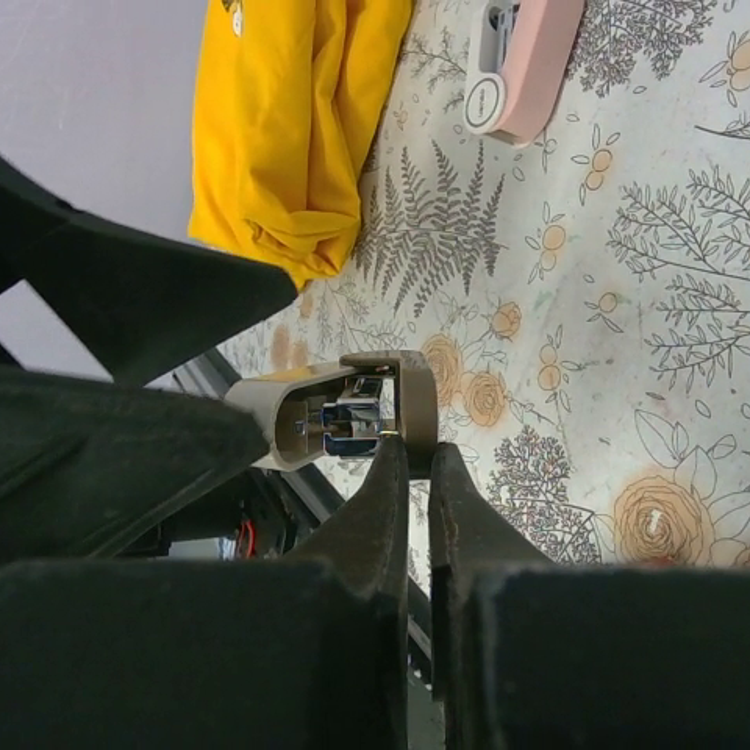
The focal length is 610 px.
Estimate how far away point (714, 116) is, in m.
0.209
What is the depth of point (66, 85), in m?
0.609
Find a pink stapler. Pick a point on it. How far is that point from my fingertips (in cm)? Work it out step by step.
Where the fingertips would meet: pixel (423, 458), depth ≈ 14.9 cm
Pink stapler: pixel (522, 39), depth ≈ 25.2 cm
Ahead = object depth - fingertip depth = 25.2 - 14.9 = 10.3 cm
Right of the fingertips ≈ 4.1 cm
Down from the fingertips ≈ -16.1 cm
Straight-line distance = √(ahead² + right² + down²) = √(10.3² + 4.1² + (-16.1)²) = 19.5 cm
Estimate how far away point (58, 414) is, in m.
0.117
